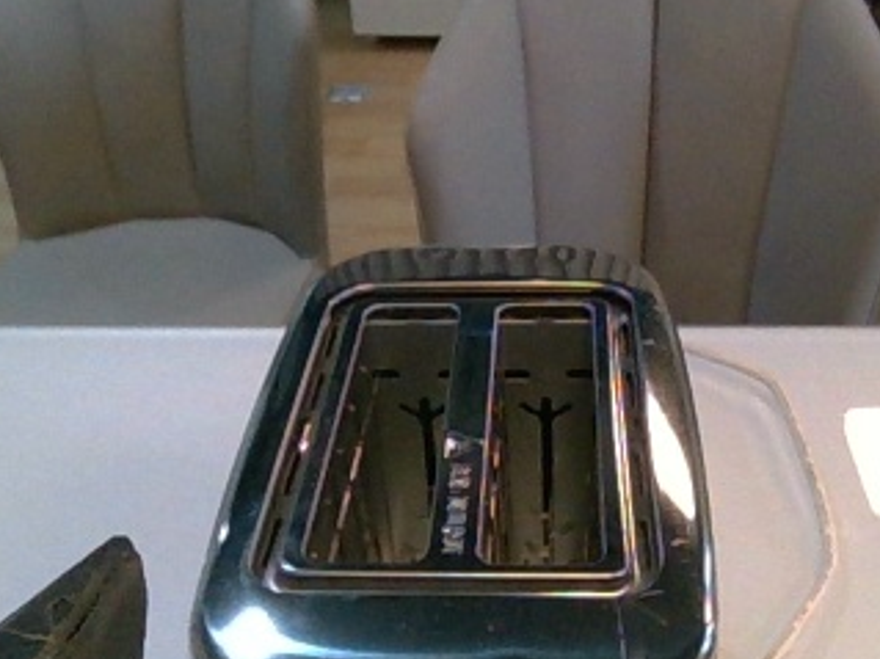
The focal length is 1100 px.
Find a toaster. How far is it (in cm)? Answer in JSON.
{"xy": [459, 630], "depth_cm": 29.2}
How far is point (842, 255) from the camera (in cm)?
108.0
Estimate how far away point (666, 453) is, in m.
0.354
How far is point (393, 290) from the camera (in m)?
0.442
